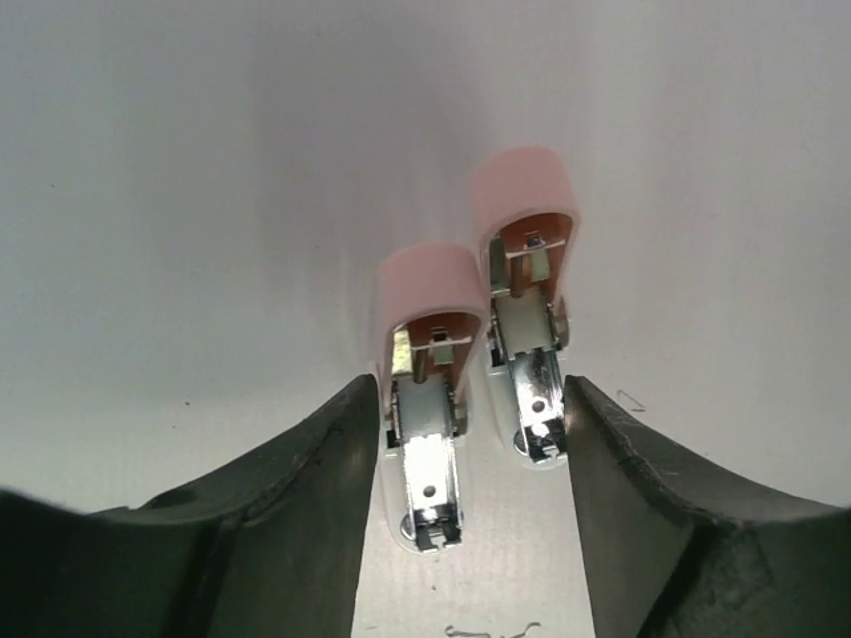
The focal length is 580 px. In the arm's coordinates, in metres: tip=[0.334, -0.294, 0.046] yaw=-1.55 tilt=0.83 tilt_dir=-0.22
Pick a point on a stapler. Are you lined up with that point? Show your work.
Stapler: pixel (427, 440)
Going straight down, the gripper lands at: (461, 382)
Error right in the picture ≈ -0.008 m
Error up in the picture ≈ -0.018 m
Picture right, in the arm's axes = (cos(yaw), sin(yaw)) = (cos(-1.55), sin(-1.55)) = (0.021, -1.000)
Picture up, in the arm's axes = (-sin(yaw), cos(yaw)) = (1.000, 0.021)
Move = error right * picture right + error up * picture up = -0.008 * (0.021, -1.000) + (-0.018) * (1.000, 0.021) = (-0.018, 0.008) m
New position = tip + move = (0.334, -0.294) + (-0.018, 0.008) = (0.316, -0.286) m
Length of the move = sqrt((-0.018)^2 + 0.008^2) = 0.01970 m
Lined up (within 0.02 m)? 0.01970 < 0.02, so yes
